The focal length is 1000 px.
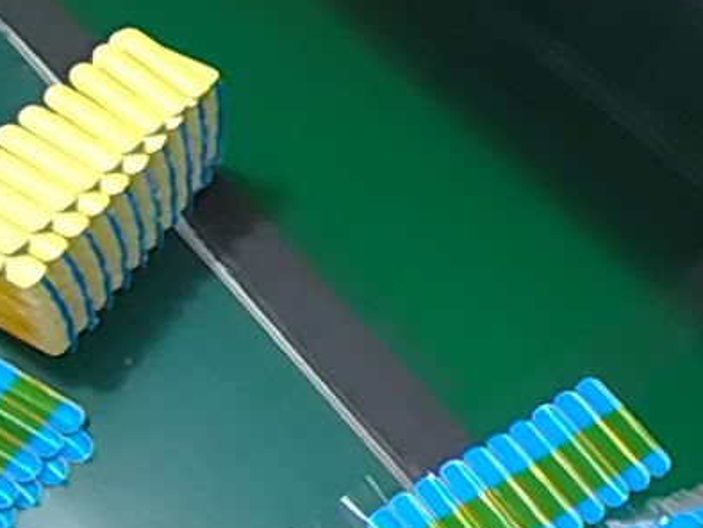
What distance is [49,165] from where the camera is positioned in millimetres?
497

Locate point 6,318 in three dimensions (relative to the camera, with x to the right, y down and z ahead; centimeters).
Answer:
(-17.0, 2.7, 49.6)

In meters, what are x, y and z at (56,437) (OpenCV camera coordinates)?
(-0.144, 0.085, 0.486)

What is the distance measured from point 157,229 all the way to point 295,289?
0.08 m

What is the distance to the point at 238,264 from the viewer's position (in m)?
0.56

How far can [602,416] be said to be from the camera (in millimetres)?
520

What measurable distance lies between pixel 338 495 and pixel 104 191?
183mm

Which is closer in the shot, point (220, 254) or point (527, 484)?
point (527, 484)

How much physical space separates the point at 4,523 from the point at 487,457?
231mm

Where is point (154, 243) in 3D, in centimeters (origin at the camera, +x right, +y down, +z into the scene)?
(-10.7, -1.1, 54.8)

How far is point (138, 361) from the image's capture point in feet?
1.68

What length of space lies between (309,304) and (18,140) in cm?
17.7

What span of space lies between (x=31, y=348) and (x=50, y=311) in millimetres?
58

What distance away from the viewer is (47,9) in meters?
0.74

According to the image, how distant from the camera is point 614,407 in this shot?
1.713 feet

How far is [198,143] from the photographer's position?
53.6 cm

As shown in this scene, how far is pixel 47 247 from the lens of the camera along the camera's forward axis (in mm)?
466

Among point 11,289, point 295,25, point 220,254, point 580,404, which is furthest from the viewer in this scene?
point 295,25

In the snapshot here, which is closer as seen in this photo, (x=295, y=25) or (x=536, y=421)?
(x=536, y=421)

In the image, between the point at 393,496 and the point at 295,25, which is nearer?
the point at 393,496

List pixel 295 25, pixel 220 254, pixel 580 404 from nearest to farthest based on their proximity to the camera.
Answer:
pixel 580 404
pixel 220 254
pixel 295 25

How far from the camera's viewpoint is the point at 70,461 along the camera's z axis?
48.2cm

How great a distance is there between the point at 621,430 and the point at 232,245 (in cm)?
23.6
